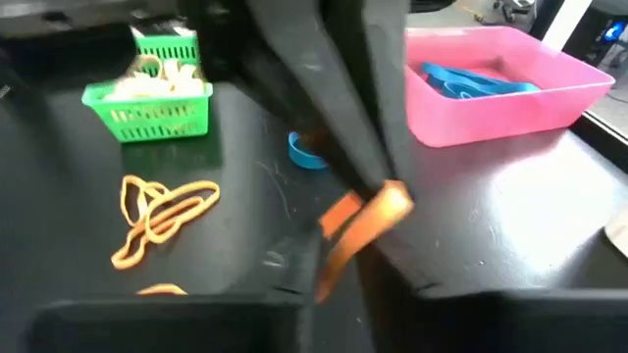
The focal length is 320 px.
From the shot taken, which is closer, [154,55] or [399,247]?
[399,247]

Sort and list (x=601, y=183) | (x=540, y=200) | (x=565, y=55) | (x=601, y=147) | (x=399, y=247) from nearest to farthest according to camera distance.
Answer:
(x=399, y=247) < (x=540, y=200) < (x=601, y=183) < (x=601, y=147) < (x=565, y=55)

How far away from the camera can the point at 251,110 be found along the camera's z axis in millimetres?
394

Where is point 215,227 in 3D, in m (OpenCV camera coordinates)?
(-0.079, 0.044, 0.263)

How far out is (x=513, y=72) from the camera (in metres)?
0.492

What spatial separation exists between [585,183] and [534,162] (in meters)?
0.052

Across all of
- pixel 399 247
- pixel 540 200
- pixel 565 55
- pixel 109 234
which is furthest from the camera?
pixel 565 55

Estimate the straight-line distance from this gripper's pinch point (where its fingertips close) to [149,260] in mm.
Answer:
189

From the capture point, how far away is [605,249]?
0.277 meters

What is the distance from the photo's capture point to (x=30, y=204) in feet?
0.873

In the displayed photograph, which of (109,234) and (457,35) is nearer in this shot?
(109,234)

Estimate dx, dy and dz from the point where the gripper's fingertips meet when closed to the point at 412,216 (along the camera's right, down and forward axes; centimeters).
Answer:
(8.0, 1.9, 18.0)

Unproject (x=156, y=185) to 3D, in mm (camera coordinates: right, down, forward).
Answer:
(-136, 10, 279)

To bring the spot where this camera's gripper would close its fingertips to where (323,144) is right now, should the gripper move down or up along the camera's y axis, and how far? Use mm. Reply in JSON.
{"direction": "up", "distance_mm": 28}

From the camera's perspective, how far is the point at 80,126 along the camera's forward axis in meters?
0.347

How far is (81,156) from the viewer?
1.023ft

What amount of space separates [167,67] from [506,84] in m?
0.453

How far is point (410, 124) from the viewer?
0.377m

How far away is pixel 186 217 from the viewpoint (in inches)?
10.34

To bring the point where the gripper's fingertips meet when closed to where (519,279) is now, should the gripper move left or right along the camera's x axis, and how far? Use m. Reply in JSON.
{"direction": "right", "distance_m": 0.153}

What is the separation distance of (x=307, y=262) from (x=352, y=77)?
0.192 ft

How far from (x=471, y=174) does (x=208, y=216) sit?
0.877ft

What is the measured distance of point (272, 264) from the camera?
0.068 m

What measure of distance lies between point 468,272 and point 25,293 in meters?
0.318

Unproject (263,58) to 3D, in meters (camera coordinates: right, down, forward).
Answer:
(-0.015, -0.037, 0.102)

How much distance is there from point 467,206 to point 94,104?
355mm

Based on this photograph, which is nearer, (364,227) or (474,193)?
(364,227)
